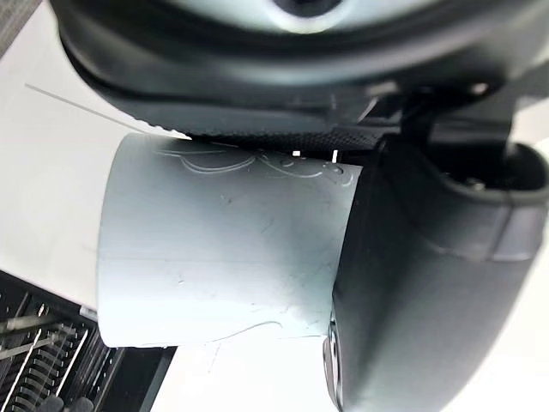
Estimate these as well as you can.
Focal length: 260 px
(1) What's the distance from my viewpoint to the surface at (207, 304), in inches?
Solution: 3.0 inches
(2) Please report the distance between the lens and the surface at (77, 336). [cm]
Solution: 57.5 centimetres
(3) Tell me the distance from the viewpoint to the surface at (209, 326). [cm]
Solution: 7.9 centimetres
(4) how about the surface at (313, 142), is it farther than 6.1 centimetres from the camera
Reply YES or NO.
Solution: YES
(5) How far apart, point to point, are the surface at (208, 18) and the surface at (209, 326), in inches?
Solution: 3.0 inches
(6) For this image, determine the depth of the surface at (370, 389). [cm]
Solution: 6.1 centimetres
